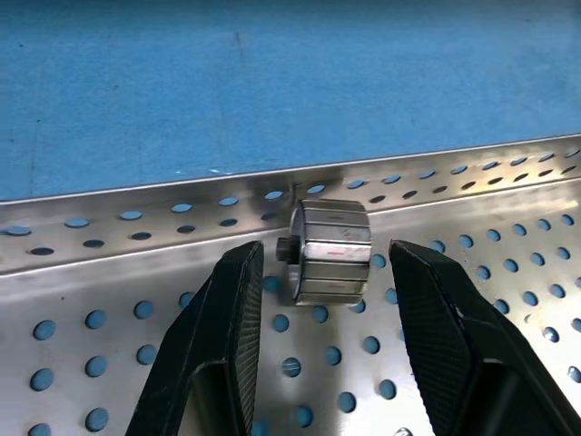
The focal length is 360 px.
can see the roller = yes
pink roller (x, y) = not visible
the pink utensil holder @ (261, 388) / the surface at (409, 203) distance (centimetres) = no pink utensil holder visible
